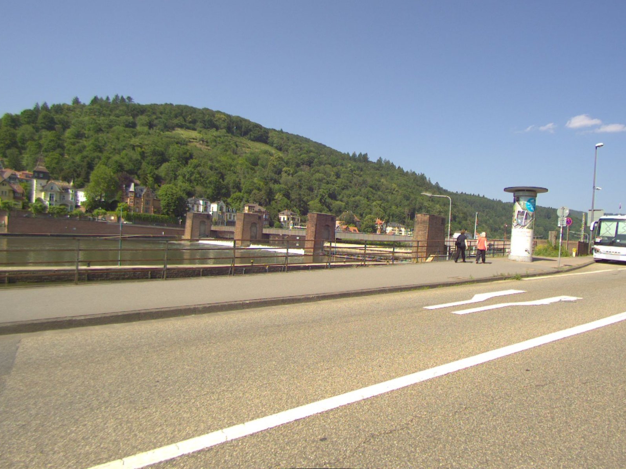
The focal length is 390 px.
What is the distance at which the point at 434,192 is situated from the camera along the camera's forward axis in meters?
22.7

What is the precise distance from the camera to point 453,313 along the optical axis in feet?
25.0

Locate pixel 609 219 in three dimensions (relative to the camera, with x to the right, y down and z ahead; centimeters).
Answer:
(2149, -107, 2735)

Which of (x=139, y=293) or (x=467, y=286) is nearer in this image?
(x=139, y=293)

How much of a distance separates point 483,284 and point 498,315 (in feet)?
17.0

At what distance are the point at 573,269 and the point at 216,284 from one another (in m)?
17.8

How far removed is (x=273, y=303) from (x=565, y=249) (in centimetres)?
3181

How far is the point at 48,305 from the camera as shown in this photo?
266 inches

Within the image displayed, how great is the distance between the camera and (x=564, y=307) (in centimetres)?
833

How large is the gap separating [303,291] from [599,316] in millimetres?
6108

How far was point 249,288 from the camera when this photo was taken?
9262 millimetres

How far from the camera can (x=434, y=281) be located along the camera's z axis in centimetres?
1228

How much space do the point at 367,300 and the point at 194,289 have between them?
3989 millimetres

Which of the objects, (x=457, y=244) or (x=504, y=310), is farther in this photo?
(x=457, y=244)

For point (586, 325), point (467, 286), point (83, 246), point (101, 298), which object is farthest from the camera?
point (467, 286)

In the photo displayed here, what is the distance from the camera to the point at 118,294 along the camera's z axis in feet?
25.5

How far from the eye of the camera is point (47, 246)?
867cm

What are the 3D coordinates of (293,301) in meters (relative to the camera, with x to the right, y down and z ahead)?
(-0.44, 1.48, 8.76)

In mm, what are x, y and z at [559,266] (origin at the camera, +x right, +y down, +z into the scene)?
(12500, 1549, 19178)

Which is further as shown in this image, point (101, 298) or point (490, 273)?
point (490, 273)

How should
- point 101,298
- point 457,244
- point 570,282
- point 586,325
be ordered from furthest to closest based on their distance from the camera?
point 457,244 → point 570,282 → point 101,298 → point 586,325

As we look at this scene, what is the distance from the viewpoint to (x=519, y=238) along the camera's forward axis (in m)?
22.8

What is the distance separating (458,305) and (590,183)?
3638 centimetres
